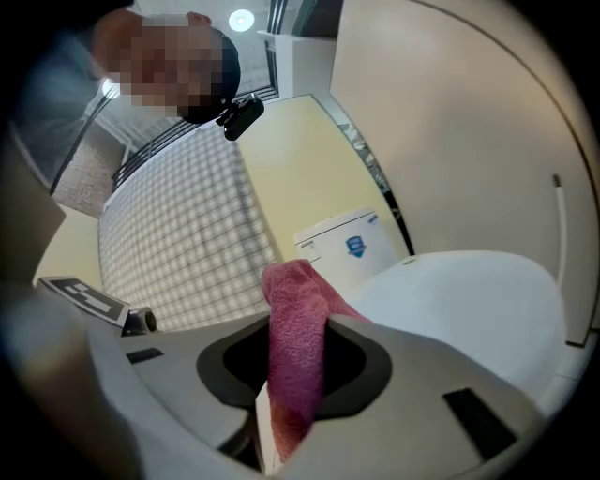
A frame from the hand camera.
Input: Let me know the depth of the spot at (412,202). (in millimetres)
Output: 588 millimetres
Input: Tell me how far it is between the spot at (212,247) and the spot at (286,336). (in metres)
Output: 0.774 metres
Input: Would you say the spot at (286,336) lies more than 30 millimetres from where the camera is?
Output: yes
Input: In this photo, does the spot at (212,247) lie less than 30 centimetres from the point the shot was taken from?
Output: no
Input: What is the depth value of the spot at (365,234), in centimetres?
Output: 44.6 centimetres
